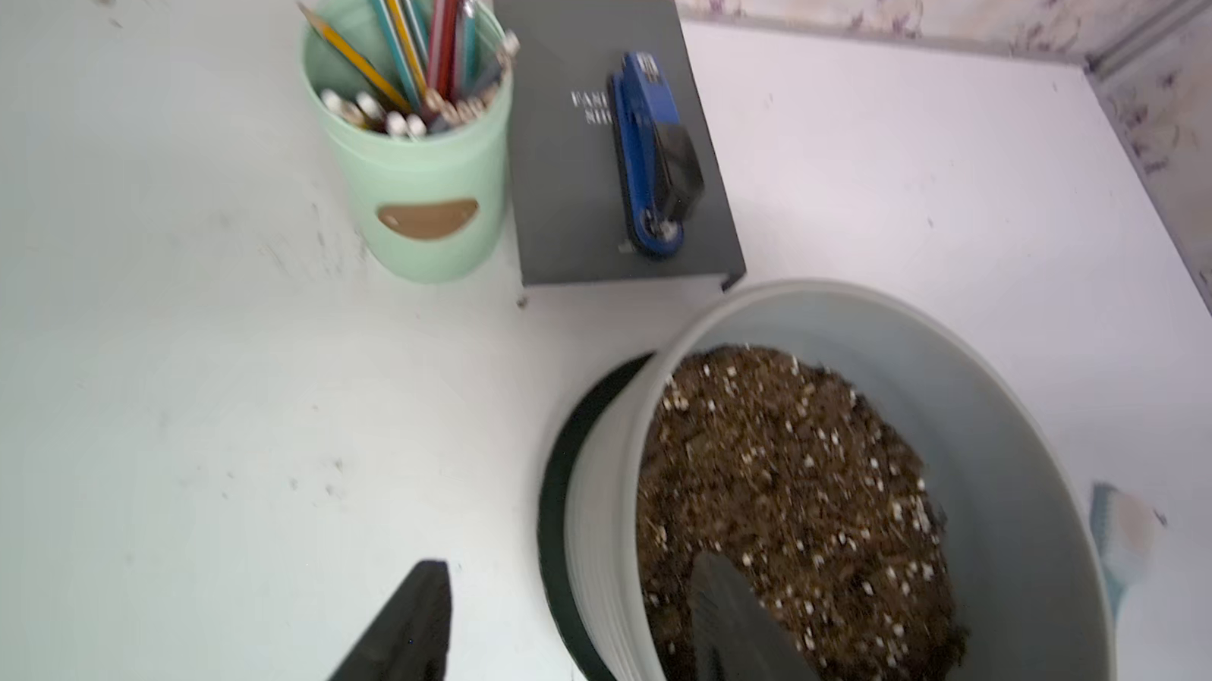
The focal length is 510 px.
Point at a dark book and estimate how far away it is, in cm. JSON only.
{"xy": [565, 175], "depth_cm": 38.4}
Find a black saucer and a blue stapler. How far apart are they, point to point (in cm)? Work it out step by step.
Black saucer: at (553, 475), depth ≈ 34.2 cm
Blue stapler: at (649, 152), depth ≈ 36.1 cm
Difference across the image ≈ 21.9 cm
Depth difference = 36.1 − 34.2 = 1.9 cm
Total distance = √(difference across the image² + depth difference²) = √(21.9² + 1.9²) = 22.0 cm
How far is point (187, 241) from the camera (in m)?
0.36
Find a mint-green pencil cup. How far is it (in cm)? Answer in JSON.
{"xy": [423, 193], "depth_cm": 27.6}
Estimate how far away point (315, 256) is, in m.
0.37
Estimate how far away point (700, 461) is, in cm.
26.5
